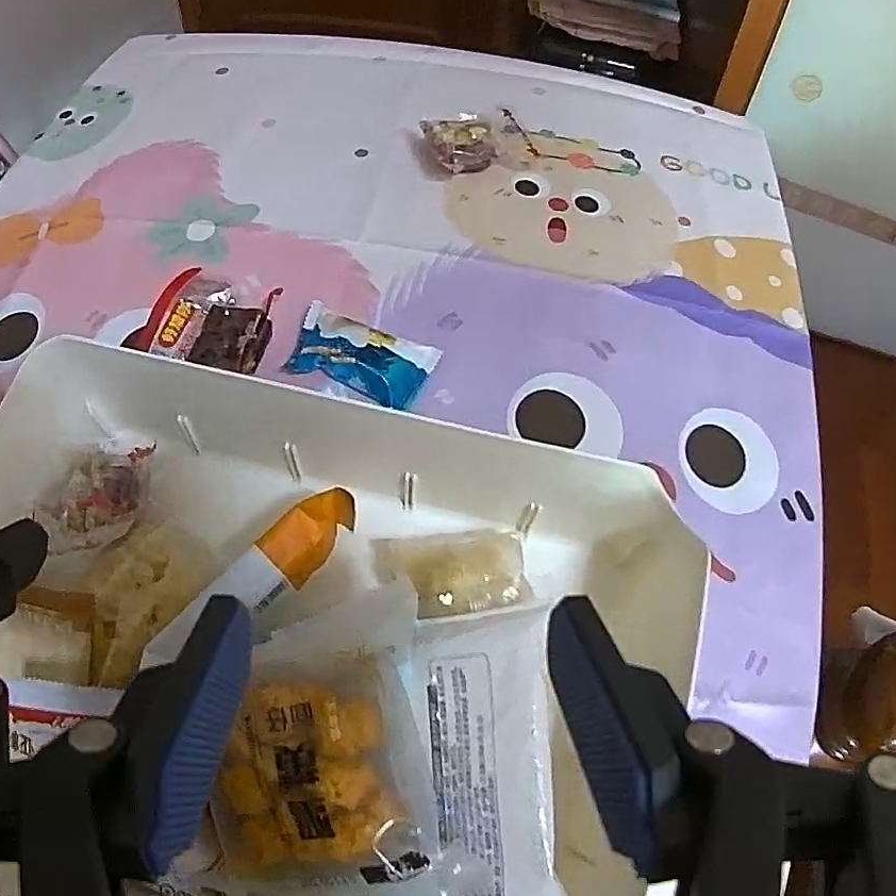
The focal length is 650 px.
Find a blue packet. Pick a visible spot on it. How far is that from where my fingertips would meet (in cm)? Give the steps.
Where the fingertips would meet: at (403, 619), depth ~ 12.9 cm
Blue packet: at (369, 362), depth ~ 34.8 cm
Ahead = object depth - fingertip depth = 34.8 - 12.9 = 21.9 cm
Right of the fingertips ~ -1.6 cm
Down from the fingertips ~ -7.8 cm
Total distance = sqrt(ahead**2 + right**2 + down**2) = sqrt(21.9**2 + (-1.6)**2 + (-7.8)**2) = 23.3 cm
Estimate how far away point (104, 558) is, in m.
0.290
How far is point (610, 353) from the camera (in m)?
0.375
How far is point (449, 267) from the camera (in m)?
0.405
